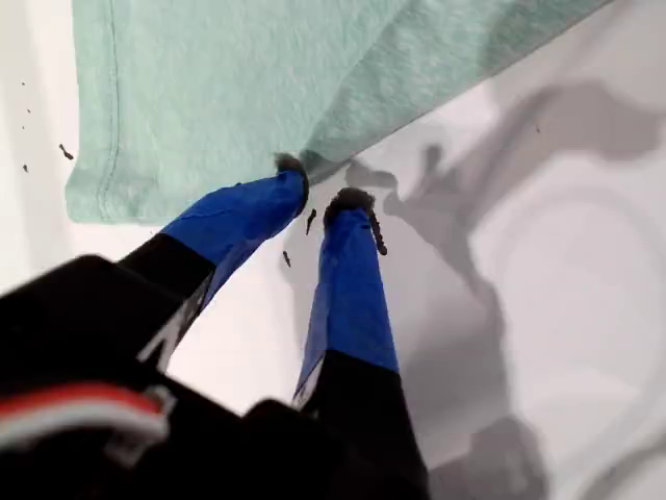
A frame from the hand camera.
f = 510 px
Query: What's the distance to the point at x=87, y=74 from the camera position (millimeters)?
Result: 233 millimeters.
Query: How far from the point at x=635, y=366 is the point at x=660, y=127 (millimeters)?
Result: 71 millimeters.
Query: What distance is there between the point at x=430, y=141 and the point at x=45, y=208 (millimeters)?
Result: 212 millimeters.
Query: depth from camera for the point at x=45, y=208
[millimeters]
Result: 275 millimeters.
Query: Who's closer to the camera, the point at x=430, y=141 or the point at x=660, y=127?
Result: The point at x=660, y=127.
